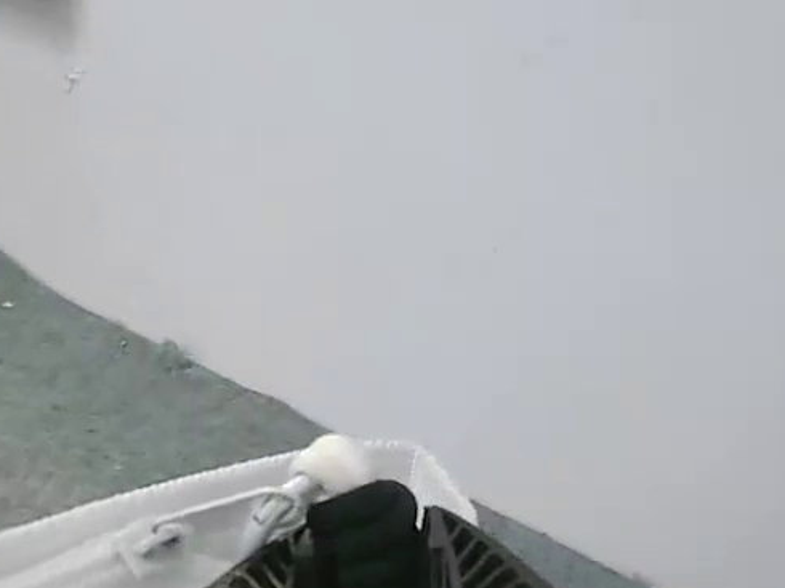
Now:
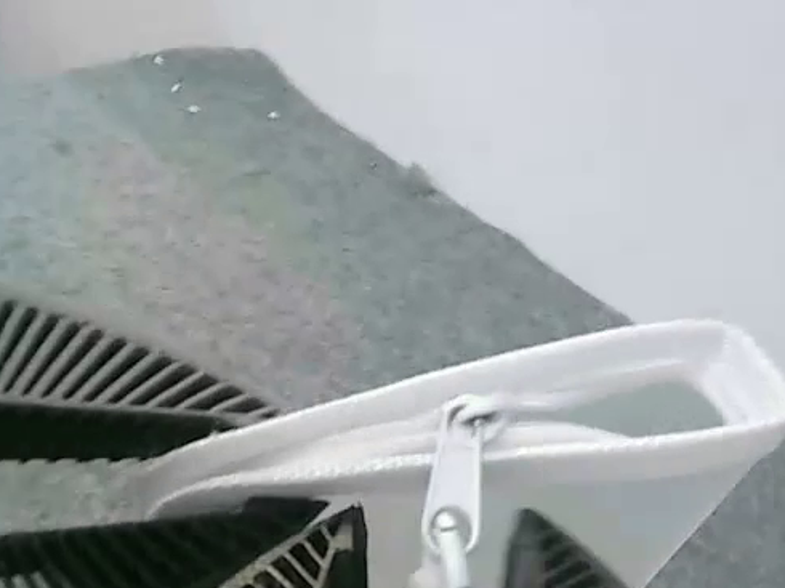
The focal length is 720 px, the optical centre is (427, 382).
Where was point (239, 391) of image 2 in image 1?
moved
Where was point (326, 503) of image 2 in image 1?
moved
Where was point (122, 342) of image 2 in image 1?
moved
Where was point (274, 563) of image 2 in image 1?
on the gripper
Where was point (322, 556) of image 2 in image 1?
on the gripper
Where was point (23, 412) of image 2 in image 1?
out of view
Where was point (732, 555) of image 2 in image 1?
out of view
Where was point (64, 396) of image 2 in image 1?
out of view
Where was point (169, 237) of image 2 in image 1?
out of view
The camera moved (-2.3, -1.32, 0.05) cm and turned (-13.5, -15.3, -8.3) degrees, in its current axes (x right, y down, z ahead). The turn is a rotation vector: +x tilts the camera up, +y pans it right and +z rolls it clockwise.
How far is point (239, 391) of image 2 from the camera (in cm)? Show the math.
Same point in image 1: it moved, so can't triangulate
Depth ≈ 14.4 cm
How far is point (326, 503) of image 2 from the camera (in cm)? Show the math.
Same point in image 1: it moved, so can't triangulate
Depth ≈ 14.7 cm
